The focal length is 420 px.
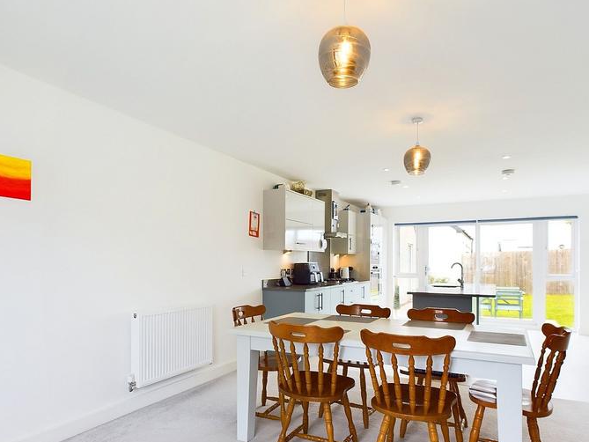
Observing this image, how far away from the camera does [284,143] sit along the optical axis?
14.0ft

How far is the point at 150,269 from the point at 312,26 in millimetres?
2498

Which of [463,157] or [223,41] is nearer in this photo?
[223,41]

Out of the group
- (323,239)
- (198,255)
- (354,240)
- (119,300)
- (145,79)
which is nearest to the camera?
(145,79)

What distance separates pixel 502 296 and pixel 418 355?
271 inches

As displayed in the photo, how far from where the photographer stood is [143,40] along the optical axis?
2.35 metres

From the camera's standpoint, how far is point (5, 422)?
252 cm

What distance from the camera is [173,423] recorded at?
3117mm

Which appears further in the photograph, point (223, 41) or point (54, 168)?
point (54, 168)

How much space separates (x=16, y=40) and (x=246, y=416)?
8.75ft

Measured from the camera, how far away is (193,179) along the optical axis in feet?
14.0

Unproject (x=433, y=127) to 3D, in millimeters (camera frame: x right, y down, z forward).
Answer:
(1235, -821, 3767)

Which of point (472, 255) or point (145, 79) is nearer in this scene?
point (145, 79)

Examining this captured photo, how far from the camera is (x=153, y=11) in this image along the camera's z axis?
210 cm

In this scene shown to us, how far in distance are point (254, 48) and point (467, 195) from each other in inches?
239

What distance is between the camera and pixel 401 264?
356 inches

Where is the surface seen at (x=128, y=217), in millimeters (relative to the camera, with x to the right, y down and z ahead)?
(-1402, -17, 3508)

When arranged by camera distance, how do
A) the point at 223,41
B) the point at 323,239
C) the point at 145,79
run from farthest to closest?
the point at 323,239 → the point at 145,79 → the point at 223,41

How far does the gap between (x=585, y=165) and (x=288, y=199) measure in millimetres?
3653

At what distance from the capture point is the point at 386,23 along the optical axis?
7.15ft

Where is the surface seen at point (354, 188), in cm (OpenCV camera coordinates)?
(97, -51, 683)

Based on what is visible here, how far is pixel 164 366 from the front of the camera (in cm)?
359

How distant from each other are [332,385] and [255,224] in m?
3.11
